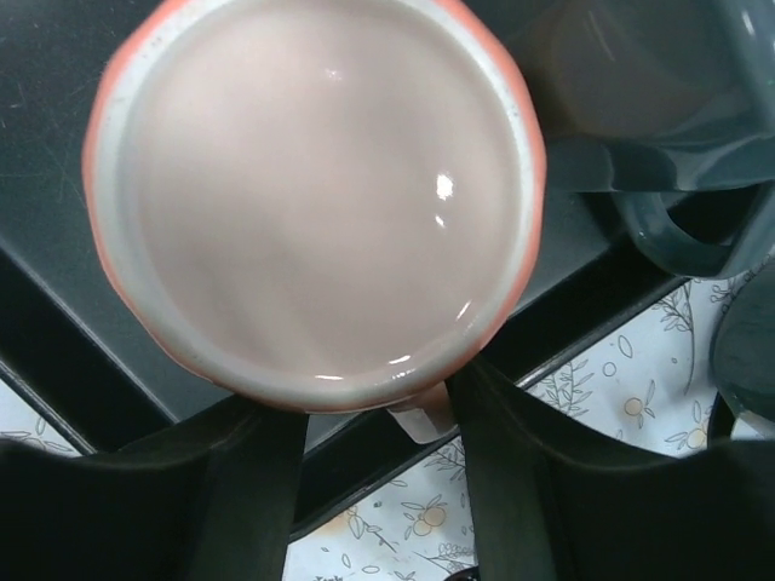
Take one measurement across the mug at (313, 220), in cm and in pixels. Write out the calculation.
Real size ≈ 7.5 cm
Edges: (90, 220), (540, 220)
Size in pixels = 540 - 90 = 450 px
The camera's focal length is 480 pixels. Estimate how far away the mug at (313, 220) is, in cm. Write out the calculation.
Depth = focal length * real size / size in pixels = 480 * 7.5 / 450 = 8.0 cm
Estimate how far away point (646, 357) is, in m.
0.196
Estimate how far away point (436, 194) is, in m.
0.081
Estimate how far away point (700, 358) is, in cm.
19.9
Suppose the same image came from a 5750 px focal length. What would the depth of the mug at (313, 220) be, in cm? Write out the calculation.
Depth = focal length * real size / size in pixels = 5750 * 7.5 / 450 = 95.8 cm
